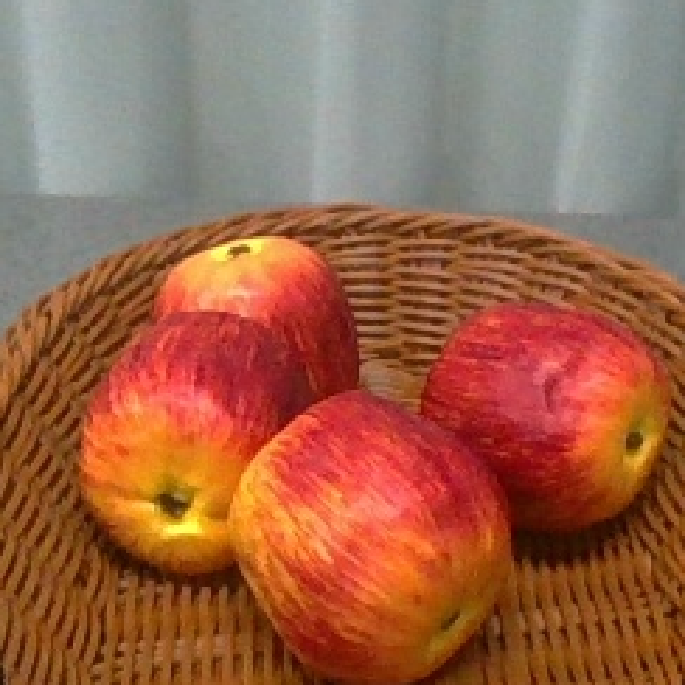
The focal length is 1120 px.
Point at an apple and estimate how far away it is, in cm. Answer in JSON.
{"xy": [369, 526], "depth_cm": 25.9}
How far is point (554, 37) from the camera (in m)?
0.62
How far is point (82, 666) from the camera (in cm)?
29.2
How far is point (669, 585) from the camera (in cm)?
32.9
